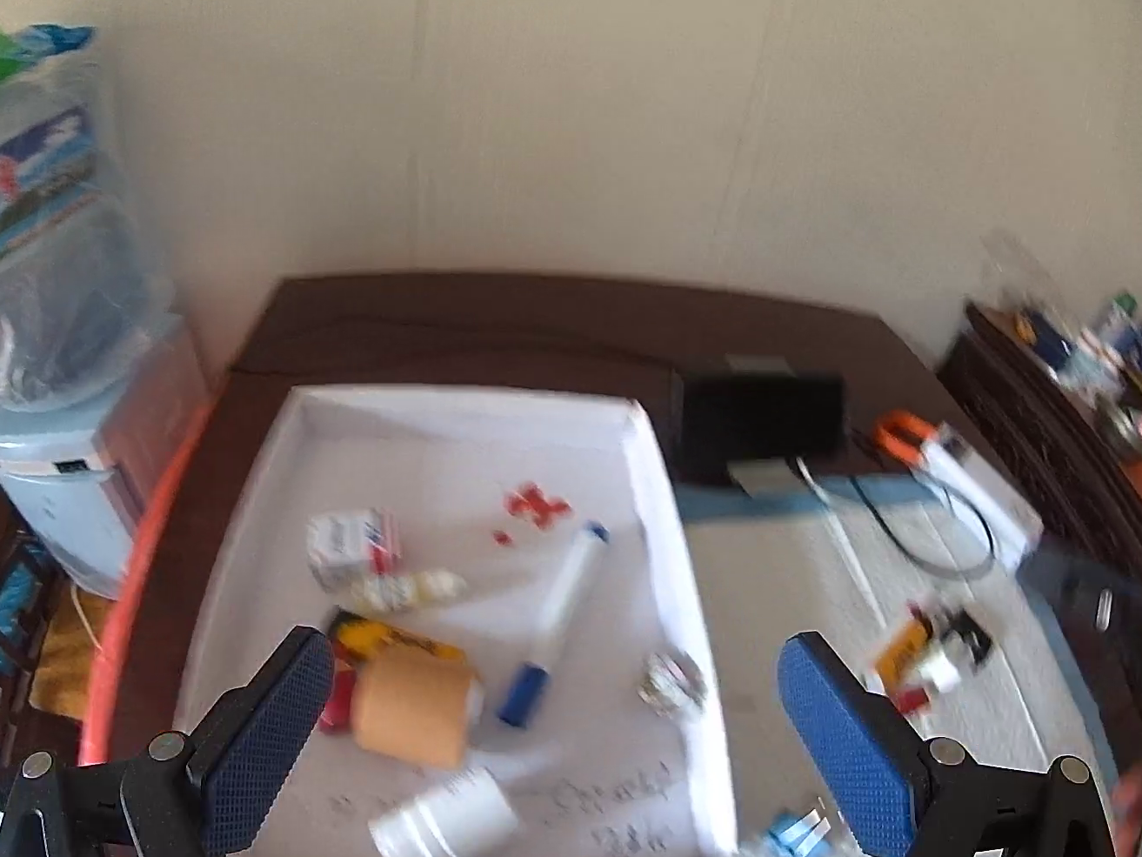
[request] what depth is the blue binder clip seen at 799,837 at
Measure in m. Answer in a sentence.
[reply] The camera sees the blue binder clip seen at 799,837 at a depth of 0.211 meters.
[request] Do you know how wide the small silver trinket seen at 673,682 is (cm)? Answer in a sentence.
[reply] The small silver trinket seen at 673,682 has a width of 3.3 centimeters.
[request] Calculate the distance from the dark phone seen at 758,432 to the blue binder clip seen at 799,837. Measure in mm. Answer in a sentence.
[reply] The vector from the dark phone seen at 758,432 to the blue binder clip seen at 799,837 has a length of 278 millimeters.
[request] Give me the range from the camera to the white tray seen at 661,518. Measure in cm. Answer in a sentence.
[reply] The white tray seen at 661,518 appears at a camera distance of 32.0 centimeters.
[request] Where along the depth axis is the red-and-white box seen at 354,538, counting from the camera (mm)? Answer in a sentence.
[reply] The red-and-white box seen at 354,538 is at a depth of 275 millimeters.
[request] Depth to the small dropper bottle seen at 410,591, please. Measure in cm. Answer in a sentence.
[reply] The small dropper bottle seen at 410,591 sits 27.6 centimeters from the camera.
